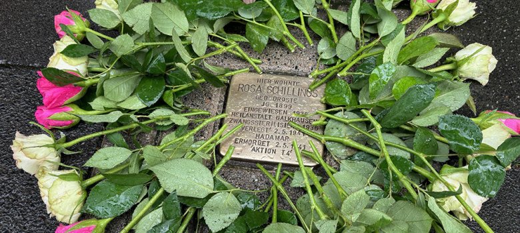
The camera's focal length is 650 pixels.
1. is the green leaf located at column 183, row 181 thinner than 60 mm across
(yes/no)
Yes
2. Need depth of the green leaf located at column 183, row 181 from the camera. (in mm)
It's about 583 mm away.
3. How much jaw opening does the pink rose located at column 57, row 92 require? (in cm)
Approximately 4.5 cm.
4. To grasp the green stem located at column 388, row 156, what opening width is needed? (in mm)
About 5 mm across.
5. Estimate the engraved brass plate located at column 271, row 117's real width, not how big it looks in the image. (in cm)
Roughly 10.1 cm.
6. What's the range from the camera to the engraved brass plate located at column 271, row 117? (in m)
Looks like 0.668 m.
